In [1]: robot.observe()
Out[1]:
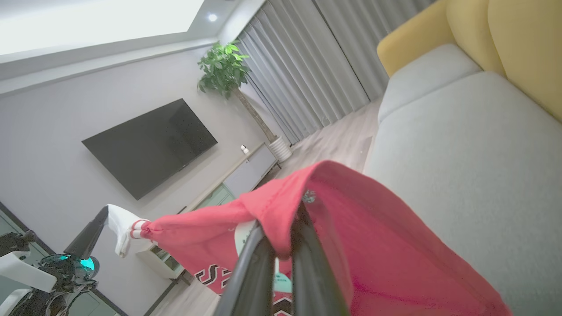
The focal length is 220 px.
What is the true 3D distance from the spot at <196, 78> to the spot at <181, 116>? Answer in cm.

82 centimeters

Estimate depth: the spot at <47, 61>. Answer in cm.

189 centimeters

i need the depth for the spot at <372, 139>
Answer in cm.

205 centimeters

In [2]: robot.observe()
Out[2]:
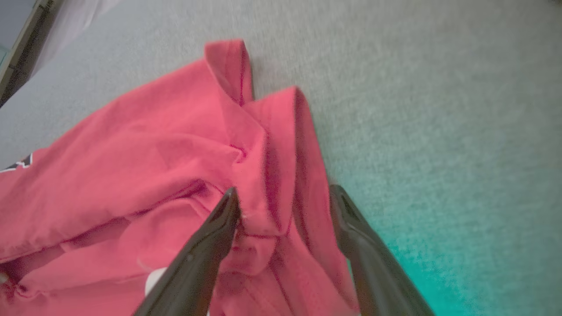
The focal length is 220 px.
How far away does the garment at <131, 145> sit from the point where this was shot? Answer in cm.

13 centimeters

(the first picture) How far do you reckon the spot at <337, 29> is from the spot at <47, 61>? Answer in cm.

333 centimeters

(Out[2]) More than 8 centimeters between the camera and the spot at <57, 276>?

yes

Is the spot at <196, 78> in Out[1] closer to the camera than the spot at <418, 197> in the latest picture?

no

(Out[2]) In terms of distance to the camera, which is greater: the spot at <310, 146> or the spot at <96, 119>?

the spot at <96, 119>

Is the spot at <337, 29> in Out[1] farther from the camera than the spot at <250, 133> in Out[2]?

yes

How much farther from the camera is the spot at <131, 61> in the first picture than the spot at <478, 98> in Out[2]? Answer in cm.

246 centimeters

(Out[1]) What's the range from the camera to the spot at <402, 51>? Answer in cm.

209 centimeters

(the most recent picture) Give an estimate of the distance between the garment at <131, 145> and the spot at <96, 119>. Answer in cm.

5 centimeters

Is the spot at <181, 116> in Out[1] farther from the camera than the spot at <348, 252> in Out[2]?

yes

